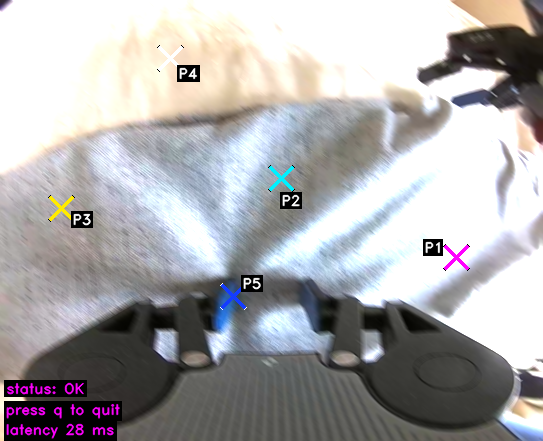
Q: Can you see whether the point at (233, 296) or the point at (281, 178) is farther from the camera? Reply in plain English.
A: Probably the point at (281, 178).
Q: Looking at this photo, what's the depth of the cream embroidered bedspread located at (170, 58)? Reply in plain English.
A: It's 5.8 inches away.
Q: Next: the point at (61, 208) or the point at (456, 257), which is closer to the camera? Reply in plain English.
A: That's the point at (61, 208).
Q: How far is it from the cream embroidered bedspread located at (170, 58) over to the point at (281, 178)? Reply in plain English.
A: Looks like 5.0 inches.
